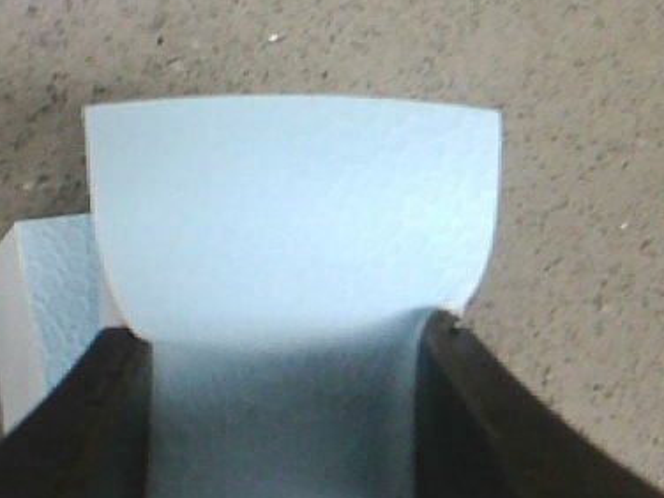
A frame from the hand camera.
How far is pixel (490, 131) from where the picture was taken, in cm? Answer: 12.7 centimeters
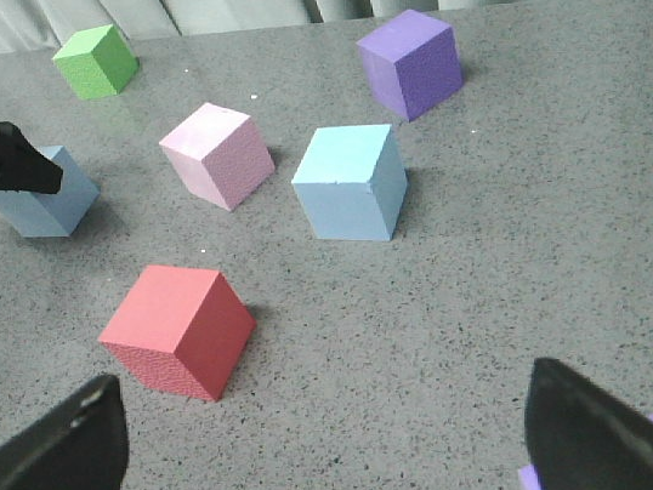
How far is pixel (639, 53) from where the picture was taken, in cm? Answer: 48.9 centimeters
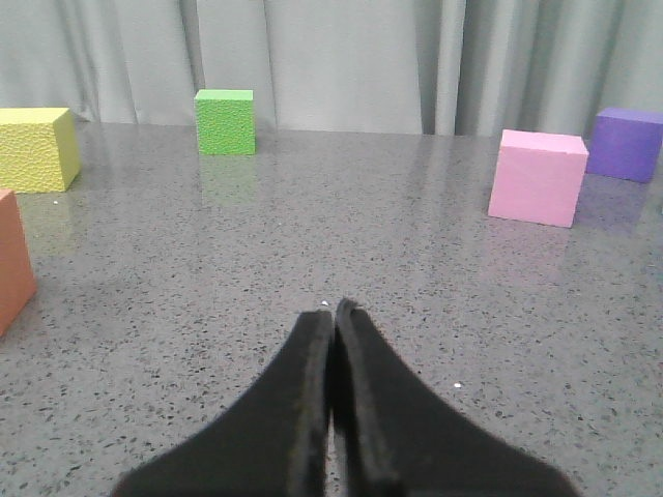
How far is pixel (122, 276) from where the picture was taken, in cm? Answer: 31.0 centimeters
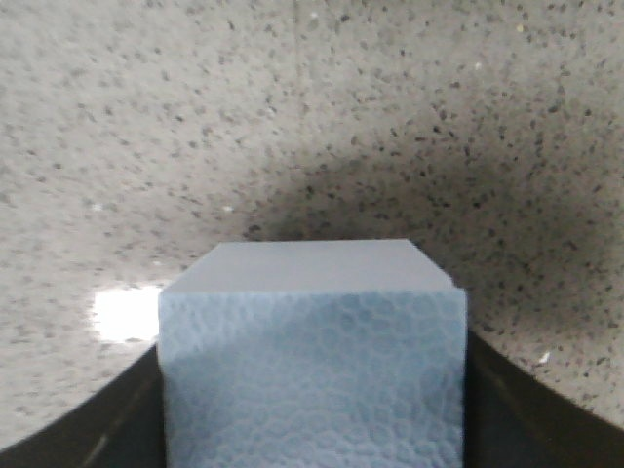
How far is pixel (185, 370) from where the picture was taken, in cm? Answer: 9.2 centimeters
